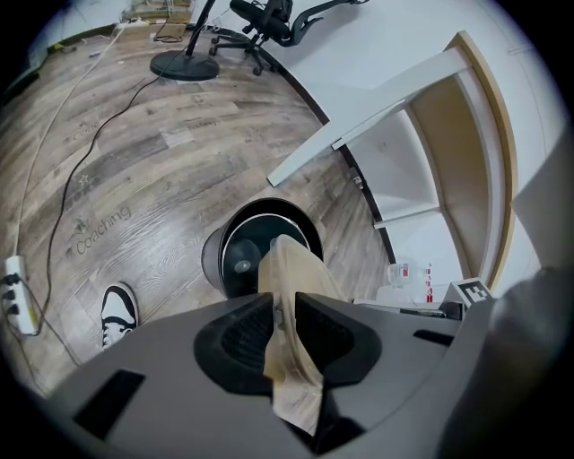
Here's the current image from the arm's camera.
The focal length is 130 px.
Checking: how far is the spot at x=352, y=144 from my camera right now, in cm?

124.2 centimeters

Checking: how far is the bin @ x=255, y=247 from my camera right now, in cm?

48.8 centimeters

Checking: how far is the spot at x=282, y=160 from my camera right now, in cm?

72.1 centimeters

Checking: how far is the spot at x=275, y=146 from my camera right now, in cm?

71.3 centimeters

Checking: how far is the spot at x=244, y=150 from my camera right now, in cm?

57.6 centimeters

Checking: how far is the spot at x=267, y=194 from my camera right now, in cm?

60.5 centimeters

